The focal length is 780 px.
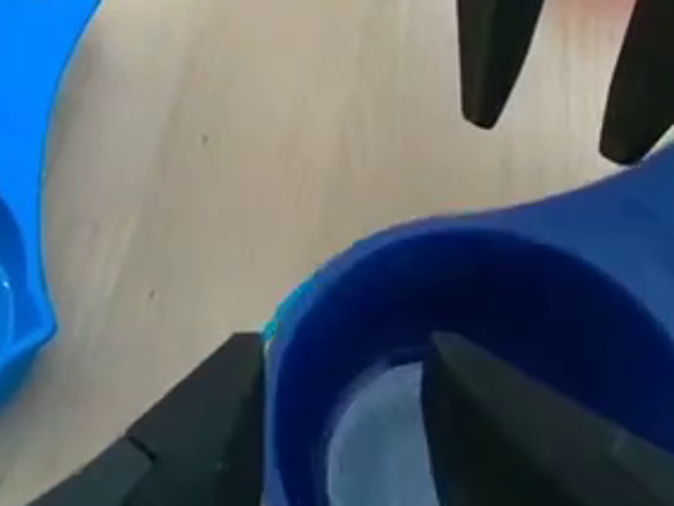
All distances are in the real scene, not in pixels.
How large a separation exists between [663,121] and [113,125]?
139 millimetres

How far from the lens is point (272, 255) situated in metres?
0.206

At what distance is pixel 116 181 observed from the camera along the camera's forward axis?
8.17 inches

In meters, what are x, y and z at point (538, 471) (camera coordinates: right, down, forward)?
(0.018, 0.020, 0.073)

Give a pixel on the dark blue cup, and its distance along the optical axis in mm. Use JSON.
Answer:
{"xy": [564, 315], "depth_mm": 156}

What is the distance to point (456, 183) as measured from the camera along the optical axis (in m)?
0.222

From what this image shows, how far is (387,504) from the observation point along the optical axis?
16.9 cm

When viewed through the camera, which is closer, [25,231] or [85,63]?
[25,231]

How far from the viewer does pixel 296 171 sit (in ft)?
0.711

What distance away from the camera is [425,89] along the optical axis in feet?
0.764

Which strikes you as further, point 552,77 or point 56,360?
point 552,77

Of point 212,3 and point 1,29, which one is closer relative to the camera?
point 1,29

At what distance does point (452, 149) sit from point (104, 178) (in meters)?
0.098

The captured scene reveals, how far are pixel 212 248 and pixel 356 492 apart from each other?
0.074 meters

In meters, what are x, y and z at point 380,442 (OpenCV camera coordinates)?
(0.009, 0.042, 0.173)

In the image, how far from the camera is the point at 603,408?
156 millimetres

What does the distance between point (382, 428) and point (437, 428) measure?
0.075 m

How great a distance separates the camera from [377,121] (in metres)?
0.227
